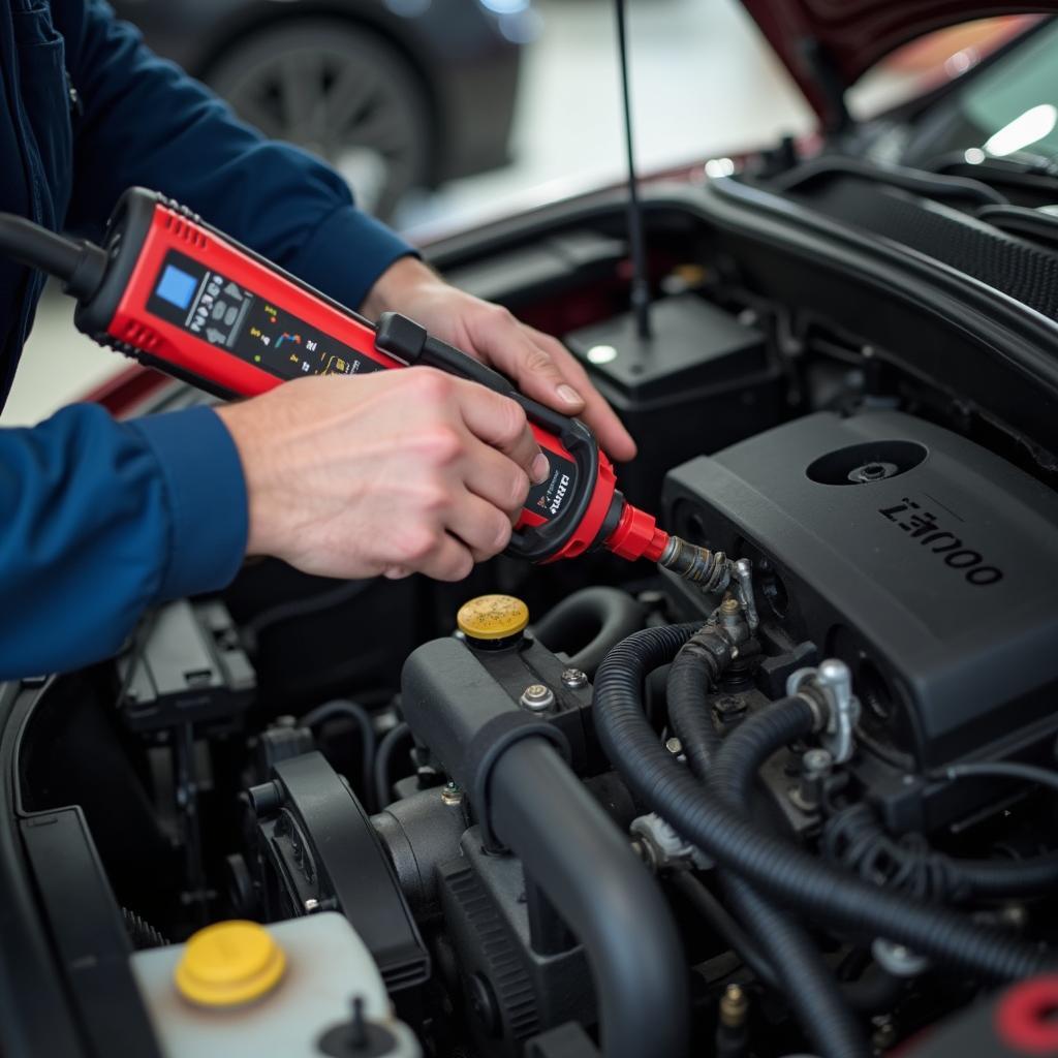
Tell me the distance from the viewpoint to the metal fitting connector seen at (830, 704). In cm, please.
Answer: 92.9 cm
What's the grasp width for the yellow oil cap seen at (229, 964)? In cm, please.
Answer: 4.6 cm
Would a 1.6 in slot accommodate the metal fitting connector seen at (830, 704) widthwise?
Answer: yes
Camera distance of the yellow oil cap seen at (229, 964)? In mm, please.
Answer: 854 mm
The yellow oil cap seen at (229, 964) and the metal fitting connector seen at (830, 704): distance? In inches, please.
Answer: 11.4 in
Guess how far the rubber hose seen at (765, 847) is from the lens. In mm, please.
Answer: 867 mm
